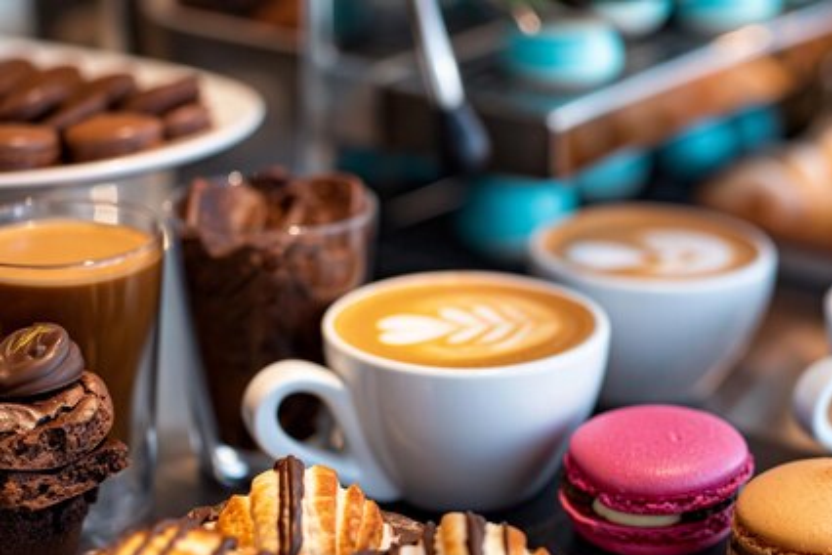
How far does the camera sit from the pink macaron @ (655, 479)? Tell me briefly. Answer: 71 cm.
